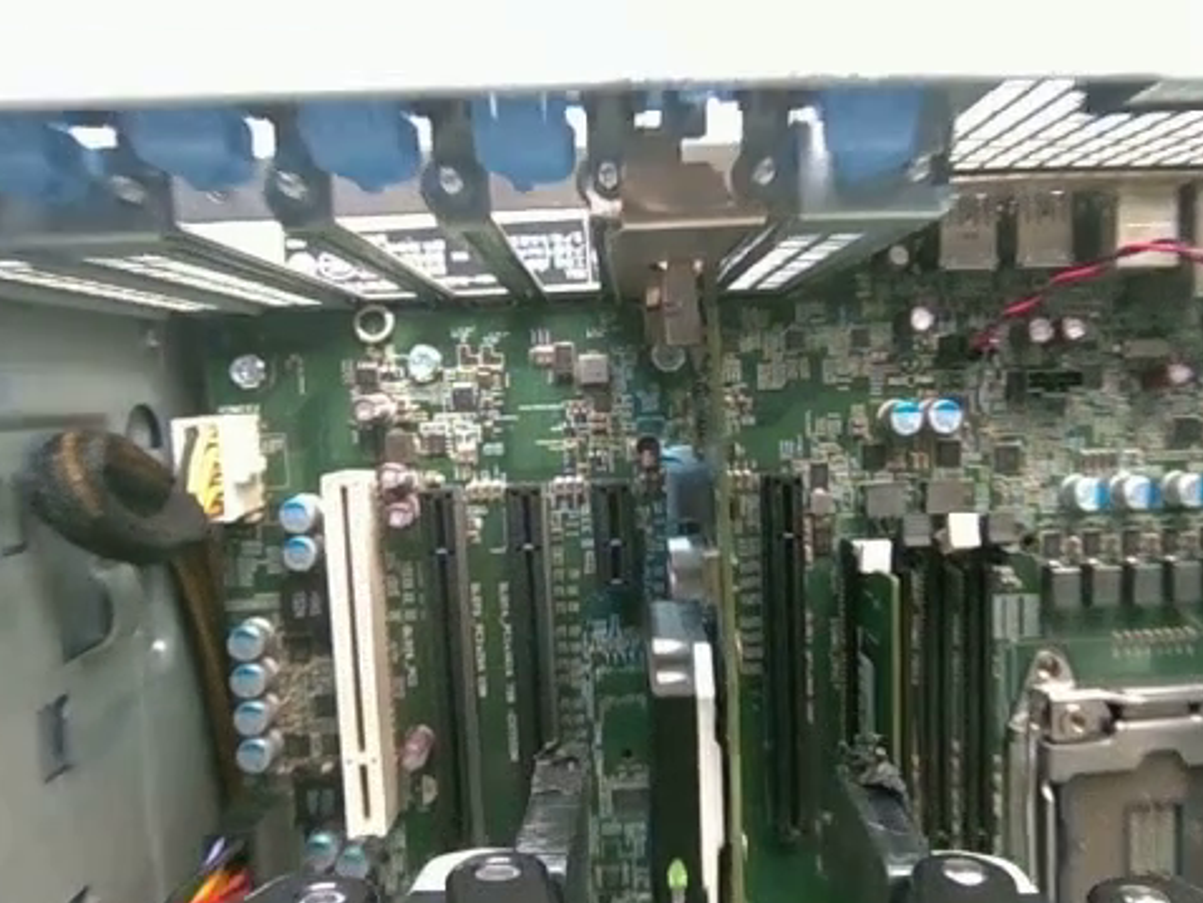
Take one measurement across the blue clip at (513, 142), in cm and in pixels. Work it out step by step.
Real size ≈ 1.2 cm
Opposite edges: (477, 146), (575, 136)
Apparent size = sqrt((575 - 477)^2 + (146 - 136)^2) = 99 px
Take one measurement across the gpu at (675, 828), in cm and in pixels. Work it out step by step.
Real size ≈ 1.3 cm
Opposite edges: (650, 829), (720, 828)
Apparent size = sqrt((720 - 650)^2 + (829 - 828)^2) = 70 px
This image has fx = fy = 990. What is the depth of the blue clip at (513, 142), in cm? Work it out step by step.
Depth = focal length * real size / apparent size = 990 * 1.2 / 99 = 12.0 cm
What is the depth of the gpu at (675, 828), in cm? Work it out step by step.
Depth = focal length * real size / apparent size = 990 * 1.3 / 70 = 18.4 cm
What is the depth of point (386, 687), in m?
0.238
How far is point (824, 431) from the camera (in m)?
0.243
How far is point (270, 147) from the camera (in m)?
0.126
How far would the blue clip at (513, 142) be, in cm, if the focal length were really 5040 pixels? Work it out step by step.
Depth = focal length * real size / apparent size = 5040 * 1.2 / 99 = 61.1 cm
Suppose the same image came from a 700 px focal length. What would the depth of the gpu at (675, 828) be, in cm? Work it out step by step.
Depth = focal length * real size / apparent size = 700 * 1.3 / 70 = 13.0 cm
